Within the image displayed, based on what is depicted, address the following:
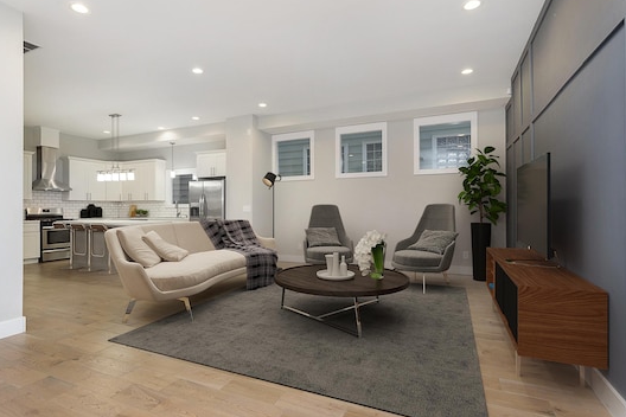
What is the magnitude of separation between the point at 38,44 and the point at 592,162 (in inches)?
196

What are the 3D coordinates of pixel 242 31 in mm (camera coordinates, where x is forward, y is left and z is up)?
(3323, 710, 1764)

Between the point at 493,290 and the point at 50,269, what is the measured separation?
673 centimetres

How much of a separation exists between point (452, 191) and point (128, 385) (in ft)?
16.9

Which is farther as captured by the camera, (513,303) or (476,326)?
(476,326)

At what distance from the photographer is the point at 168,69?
4.17 metres

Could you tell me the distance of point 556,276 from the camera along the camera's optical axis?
2327 millimetres

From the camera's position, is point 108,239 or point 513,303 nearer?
point 513,303

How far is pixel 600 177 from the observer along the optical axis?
2031mm

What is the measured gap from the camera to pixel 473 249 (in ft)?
17.1

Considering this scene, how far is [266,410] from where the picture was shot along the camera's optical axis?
1.83m

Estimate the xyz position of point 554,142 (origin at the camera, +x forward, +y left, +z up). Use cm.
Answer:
(284, -189, 52)

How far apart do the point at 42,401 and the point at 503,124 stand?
6148 mm

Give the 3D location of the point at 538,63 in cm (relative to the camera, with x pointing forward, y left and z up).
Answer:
(331, -208, 135)

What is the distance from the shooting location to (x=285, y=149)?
6.94 metres

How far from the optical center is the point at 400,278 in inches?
133

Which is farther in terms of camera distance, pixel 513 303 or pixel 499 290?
pixel 499 290

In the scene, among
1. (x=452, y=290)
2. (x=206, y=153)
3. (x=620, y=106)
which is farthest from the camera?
(x=206, y=153)

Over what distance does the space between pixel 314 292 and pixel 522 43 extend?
11.1ft

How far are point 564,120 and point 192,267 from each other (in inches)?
134

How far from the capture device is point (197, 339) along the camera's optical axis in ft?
9.06

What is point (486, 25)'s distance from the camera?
3375 millimetres

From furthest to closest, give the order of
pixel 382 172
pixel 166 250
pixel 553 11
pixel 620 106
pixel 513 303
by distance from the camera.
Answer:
pixel 382 172, pixel 166 250, pixel 553 11, pixel 513 303, pixel 620 106
